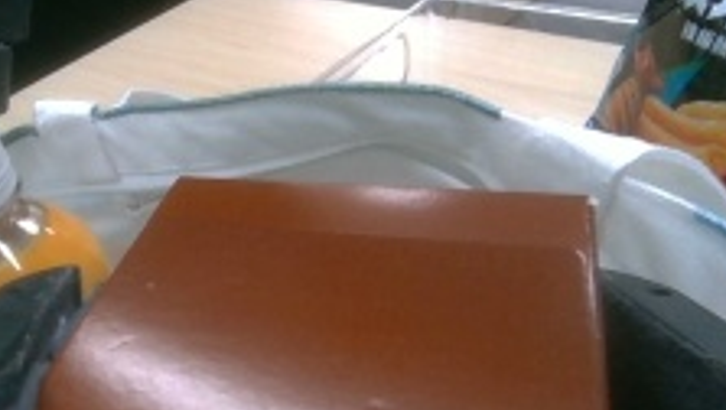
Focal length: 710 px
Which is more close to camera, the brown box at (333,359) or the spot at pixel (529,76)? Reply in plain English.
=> Of the brown box at (333,359) and the spot at pixel (529,76), nearest the camera position is the brown box at (333,359).
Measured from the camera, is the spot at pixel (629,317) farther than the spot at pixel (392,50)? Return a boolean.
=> false
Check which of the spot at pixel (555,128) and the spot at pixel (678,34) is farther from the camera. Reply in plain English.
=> Looking at the spot at pixel (555,128) and the spot at pixel (678,34), the one further back is the spot at pixel (678,34).
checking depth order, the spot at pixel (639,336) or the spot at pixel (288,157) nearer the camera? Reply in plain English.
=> The spot at pixel (639,336) and the spot at pixel (288,157) differ in depth, and the closer of them is the spot at pixel (639,336).
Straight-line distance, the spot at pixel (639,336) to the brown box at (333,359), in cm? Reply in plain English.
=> The estimated distance from the brown box at (333,359) to the spot at pixel (639,336) is 3.8 centimeters.
